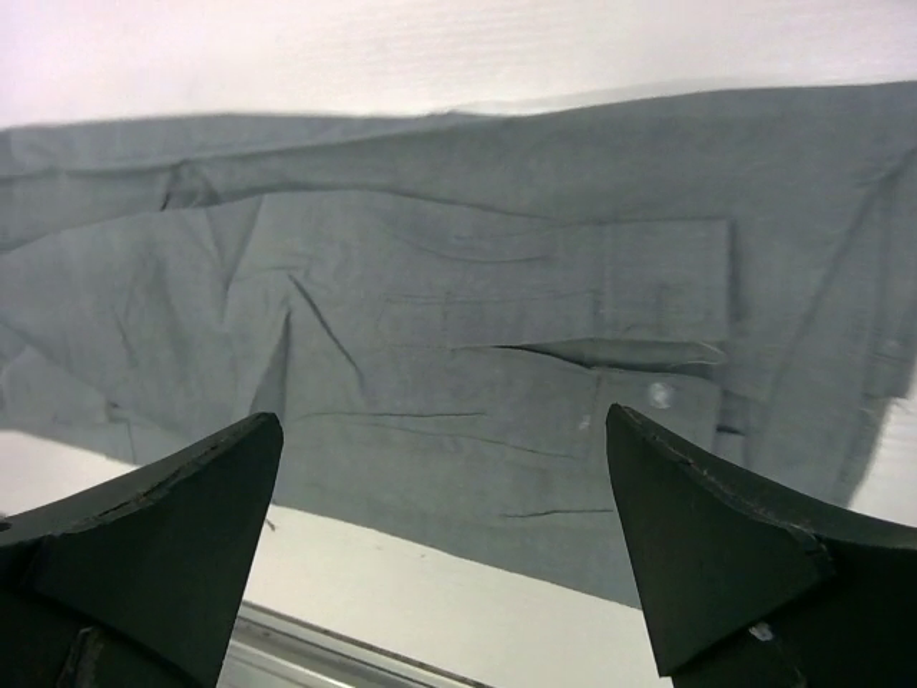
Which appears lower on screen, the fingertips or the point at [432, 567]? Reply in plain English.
In the image, the point at [432, 567] appears lower than the fingertips.
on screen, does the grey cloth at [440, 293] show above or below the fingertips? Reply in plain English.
In the picture, the grey cloth at [440, 293] is above the fingertips.
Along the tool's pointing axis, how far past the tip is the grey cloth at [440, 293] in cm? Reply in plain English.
The grey cloth: 11.9 cm.
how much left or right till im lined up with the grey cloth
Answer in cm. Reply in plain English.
From here, 0.4 cm left.
